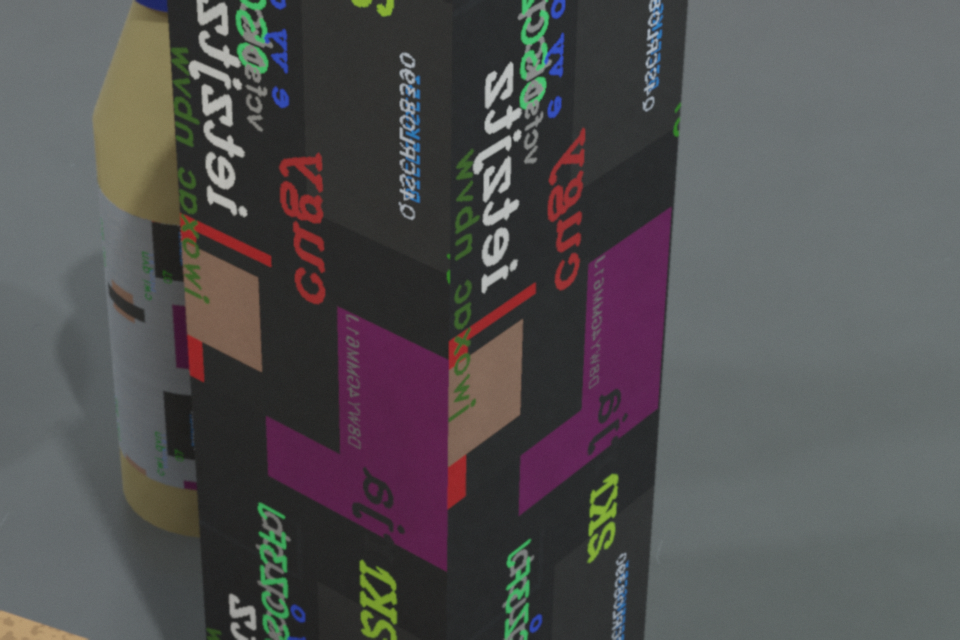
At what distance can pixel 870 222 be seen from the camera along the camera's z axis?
29.63 inches

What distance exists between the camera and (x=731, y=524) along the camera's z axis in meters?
0.63

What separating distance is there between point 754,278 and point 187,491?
19.5 cm

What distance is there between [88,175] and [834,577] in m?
0.28

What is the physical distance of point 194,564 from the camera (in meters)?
0.62

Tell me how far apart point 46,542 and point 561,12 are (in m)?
0.24

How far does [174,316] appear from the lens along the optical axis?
1.928 ft

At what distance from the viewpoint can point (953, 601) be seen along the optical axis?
60.9 cm

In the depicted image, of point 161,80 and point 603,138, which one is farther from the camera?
point 161,80

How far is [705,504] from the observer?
0.64 metres

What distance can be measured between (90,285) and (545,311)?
0.27 metres

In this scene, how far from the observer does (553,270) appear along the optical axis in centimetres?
47.2

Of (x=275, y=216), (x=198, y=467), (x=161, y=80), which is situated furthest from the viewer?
(x=161, y=80)

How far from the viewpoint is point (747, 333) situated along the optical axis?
70.3 centimetres

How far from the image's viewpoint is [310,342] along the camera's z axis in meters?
0.48

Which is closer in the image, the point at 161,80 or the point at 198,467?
the point at 198,467

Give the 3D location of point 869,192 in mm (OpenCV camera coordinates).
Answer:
(119, -39, 767)

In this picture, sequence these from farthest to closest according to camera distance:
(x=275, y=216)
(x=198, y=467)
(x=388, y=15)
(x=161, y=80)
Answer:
(x=161, y=80) → (x=198, y=467) → (x=275, y=216) → (x=388, y=15)

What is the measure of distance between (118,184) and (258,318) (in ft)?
0.34

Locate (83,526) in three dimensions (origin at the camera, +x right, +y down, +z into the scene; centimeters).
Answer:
(-9.9, 5.2, 62.8)

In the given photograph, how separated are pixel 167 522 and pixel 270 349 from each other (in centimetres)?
14.9

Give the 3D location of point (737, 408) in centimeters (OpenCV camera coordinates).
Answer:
(6.9, 2.4, 67.3)
